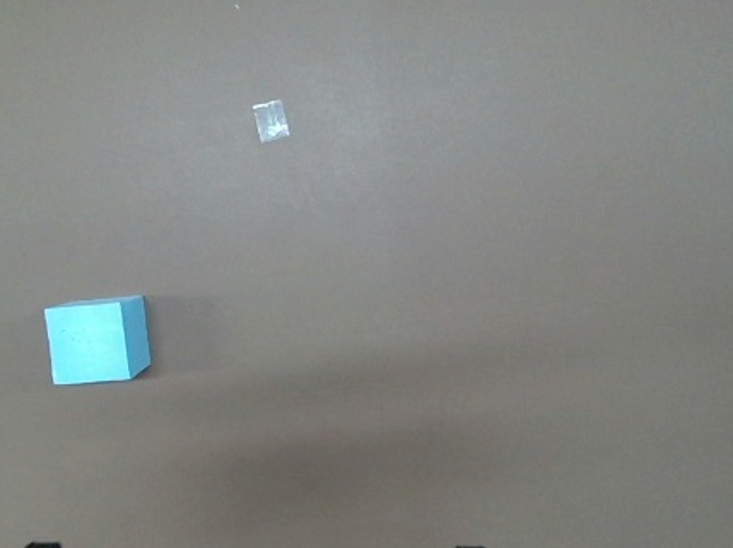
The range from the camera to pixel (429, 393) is 56 cm.
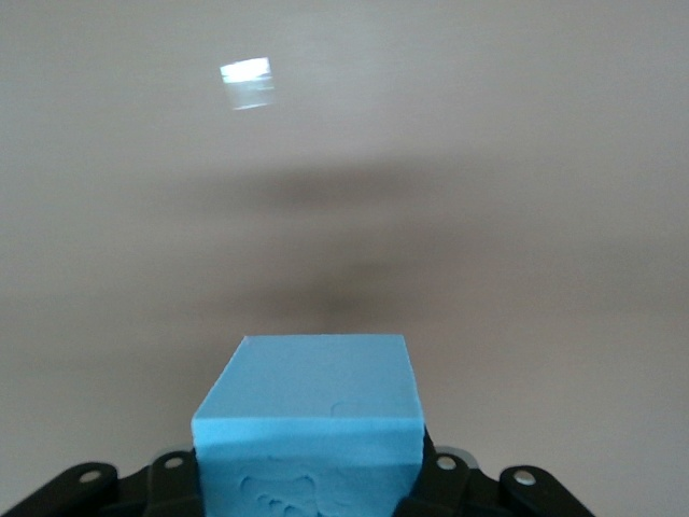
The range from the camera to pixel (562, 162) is 31 cm.
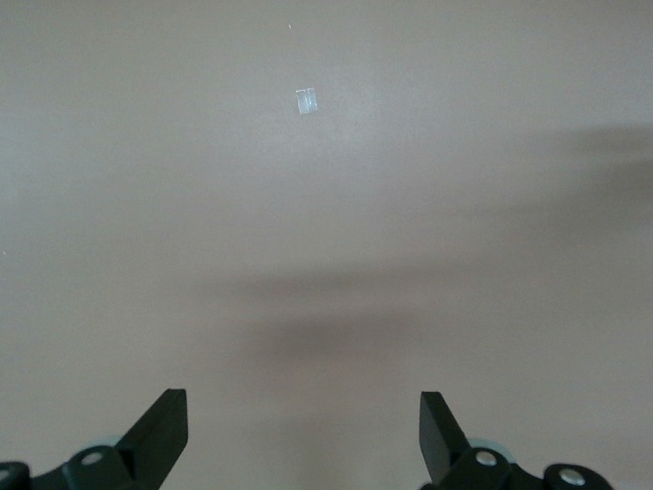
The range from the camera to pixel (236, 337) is 57 cm.
